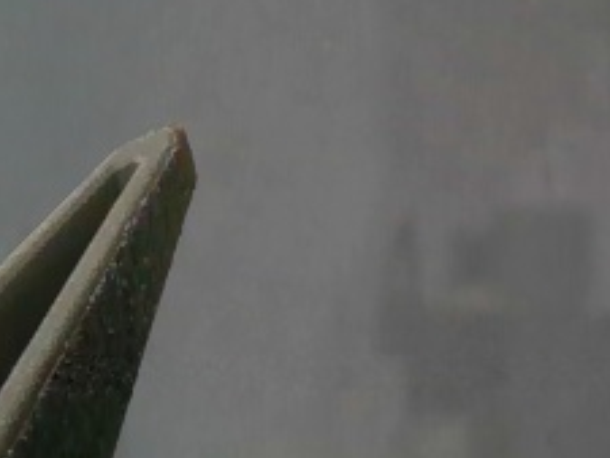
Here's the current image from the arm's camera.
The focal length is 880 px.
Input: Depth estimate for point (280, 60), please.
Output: 15.9 in.
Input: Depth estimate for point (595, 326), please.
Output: 14.8 in.
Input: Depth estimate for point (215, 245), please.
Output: 16.5 in.
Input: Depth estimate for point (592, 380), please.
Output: 14.9 in.
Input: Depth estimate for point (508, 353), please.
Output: 15.2 in.
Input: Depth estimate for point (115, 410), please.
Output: 4.1 in.
